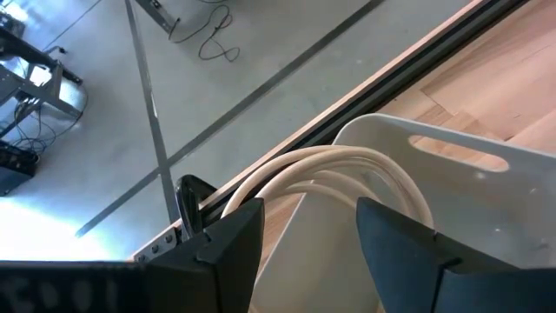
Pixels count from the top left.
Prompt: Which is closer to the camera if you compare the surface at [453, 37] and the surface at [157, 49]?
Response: the surface at [453, 37]

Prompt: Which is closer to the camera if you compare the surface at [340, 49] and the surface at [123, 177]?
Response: the surface at [340, 49]

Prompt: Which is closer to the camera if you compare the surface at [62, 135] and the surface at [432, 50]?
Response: the surface at [432, 50]

